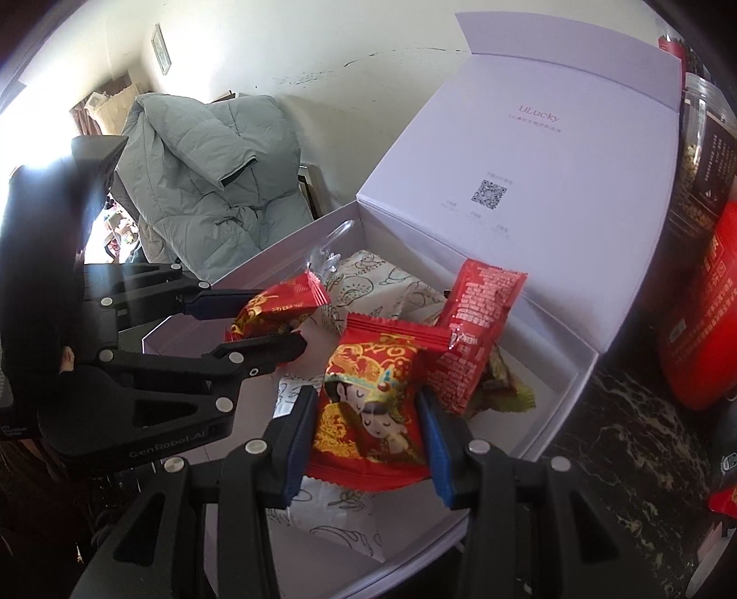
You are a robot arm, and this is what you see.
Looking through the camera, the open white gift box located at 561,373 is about 141 mm away.
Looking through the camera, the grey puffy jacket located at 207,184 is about 561 mm away.
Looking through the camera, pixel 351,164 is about 606 mm away.
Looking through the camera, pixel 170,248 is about 578 mm away.
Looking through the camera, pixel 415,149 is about 204 mm away.
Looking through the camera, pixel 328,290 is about 185 mm away.
